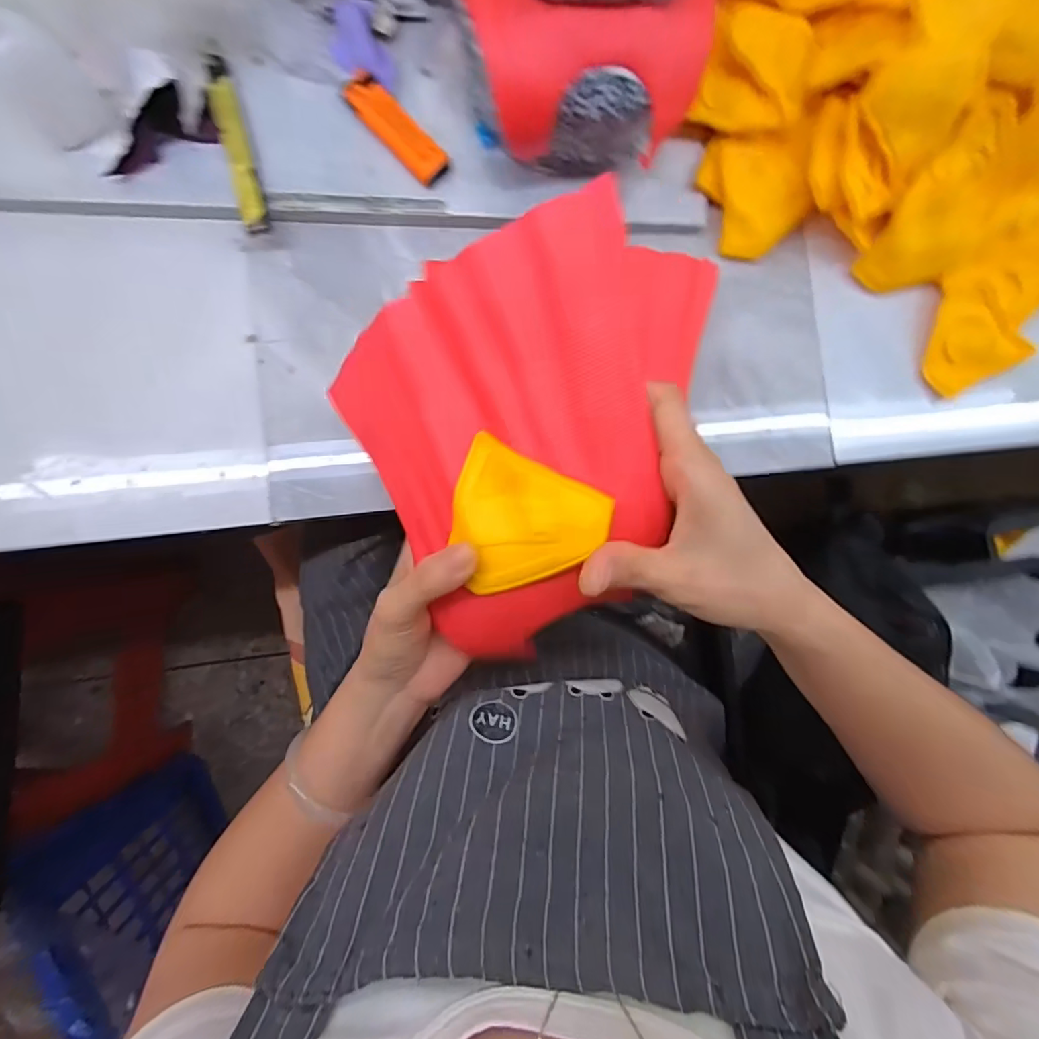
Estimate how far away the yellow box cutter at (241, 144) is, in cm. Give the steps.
Edge pixels: (211, 56), (260, 233)
Actual size across the line of sight ≈ 11.7 cm
Size in the image = √((260 - 211)² + (233 - 56)²) = 184 px
Focal length ≈ 530 px
Depth = focal length × actual size / size in the image = 530 × 11.7 / 184 = 33.7 cm
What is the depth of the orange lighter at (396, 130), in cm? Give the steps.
Edge pixels: (349, 79), (440, 177)
Actual size across the line of sight ≈ 8.8 cm
Size in the image = √((440 - 349)² + (177 - 79)²) = 134 px
Depth = focal length × actual size / size in the image = 530 × 8.8 / 134 = 34.8 cm
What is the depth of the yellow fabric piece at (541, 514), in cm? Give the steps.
Edge pixels: (452, 509), (614, 509)
Actual size across the line of sight ≈ 7.6 cm
Size in the image = 614 - 452 = 162 px
Depth = focal length × actual size / size in the image = 530 × 7.6 / 162 = 24.9 cm
